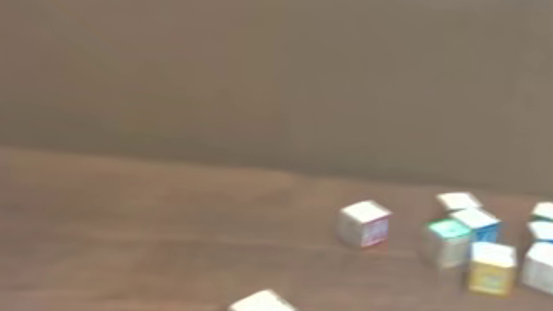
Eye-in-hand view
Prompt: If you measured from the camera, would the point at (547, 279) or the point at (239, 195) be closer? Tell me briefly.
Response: The point at (547, 279), by the look of it.

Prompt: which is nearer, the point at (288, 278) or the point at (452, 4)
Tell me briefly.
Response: the point at (288, 278)

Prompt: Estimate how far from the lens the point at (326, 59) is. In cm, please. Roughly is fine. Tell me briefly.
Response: 61 centimetres or so.

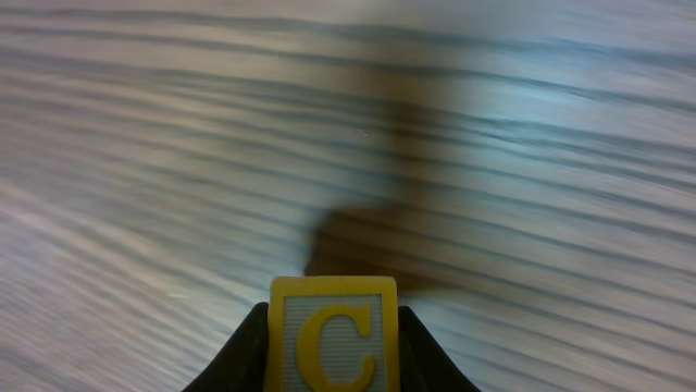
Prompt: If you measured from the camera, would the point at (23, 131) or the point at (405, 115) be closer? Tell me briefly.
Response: The point at (405, 115), by the look of it.

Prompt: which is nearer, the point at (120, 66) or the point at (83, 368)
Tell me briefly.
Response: the point at (120, 66)

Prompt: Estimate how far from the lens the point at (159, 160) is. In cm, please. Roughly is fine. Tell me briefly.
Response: 12 centimetres or so.

